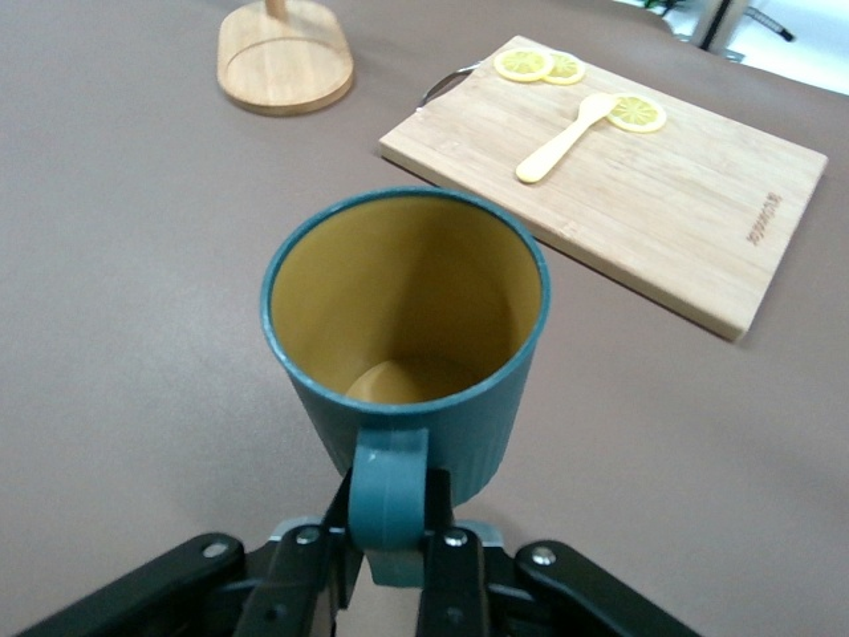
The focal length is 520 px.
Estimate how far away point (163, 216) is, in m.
0.42
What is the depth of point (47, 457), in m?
0.30
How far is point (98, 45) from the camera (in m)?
0.56
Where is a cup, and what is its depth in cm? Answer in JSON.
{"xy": [405, 299], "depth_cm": 21.2}
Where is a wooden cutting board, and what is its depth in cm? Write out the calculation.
Pixel: (685, 211)
Endpoints: (455, 87), (784, 252)
Apparent span = sqrt((784 - 455)^2 + (252 - 87)^2) = 368 px
Actual span: about 32.2 cm
Depth = focal length * actual span / apparent span = 520 * 32.2 / 368 = 45.5 cm
